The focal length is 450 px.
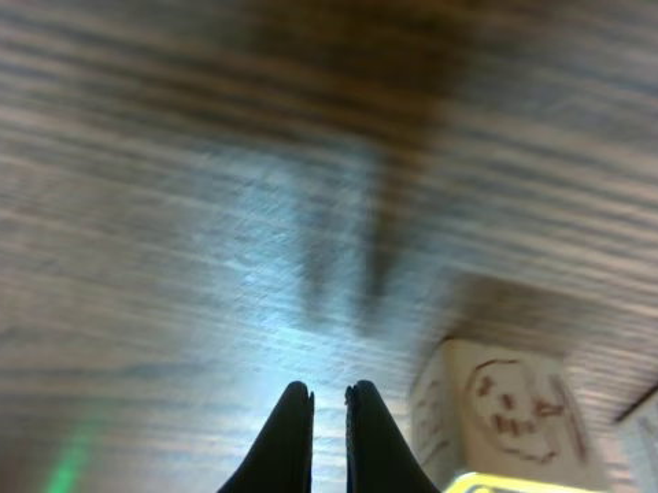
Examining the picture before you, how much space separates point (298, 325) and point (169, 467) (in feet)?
0.329

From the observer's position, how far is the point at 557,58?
0.062 meters

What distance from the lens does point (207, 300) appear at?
100 millimetres

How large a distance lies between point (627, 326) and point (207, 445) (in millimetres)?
127

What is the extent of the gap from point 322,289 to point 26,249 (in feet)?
0.210

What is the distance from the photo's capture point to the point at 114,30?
6.3 cm

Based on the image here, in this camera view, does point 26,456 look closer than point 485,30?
No

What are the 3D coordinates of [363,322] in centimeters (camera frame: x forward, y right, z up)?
(10.1, 0.8, -1.7)

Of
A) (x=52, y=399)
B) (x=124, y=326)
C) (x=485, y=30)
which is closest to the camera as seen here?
(x=485, y=30)

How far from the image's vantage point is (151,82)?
0.068 meters

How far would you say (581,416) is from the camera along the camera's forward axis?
9.8 centimetres

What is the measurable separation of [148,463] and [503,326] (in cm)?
13.7

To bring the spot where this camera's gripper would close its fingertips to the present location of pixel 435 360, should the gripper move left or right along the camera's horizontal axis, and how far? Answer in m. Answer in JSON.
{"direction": "right", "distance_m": 0.027}

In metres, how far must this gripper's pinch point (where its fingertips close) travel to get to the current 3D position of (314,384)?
0.024

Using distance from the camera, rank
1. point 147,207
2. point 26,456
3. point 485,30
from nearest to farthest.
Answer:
1. point 485,30
2. point 147,207
3. point 26,456

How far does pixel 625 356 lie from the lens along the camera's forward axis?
102mm

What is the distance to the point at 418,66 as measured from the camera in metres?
0.064

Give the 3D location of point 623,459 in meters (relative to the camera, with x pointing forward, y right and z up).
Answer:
(0.133, 0.088, -0.064)

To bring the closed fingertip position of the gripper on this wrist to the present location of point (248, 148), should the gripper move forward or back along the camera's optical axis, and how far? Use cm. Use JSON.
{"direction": "back", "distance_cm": 2.1}

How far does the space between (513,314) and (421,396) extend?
30mm

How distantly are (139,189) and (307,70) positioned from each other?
39 mm

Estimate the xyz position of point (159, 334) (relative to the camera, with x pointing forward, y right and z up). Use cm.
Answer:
(11.0, -4.2, -2.2)

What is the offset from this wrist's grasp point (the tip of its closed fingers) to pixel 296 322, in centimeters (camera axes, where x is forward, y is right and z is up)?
(0.8, -0.5, 1.6)

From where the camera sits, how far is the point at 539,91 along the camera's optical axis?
65 mm

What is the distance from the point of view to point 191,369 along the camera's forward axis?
118 millimetres

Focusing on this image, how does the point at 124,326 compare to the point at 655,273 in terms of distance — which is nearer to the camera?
the point at 655,273

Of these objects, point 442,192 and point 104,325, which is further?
point 104,325
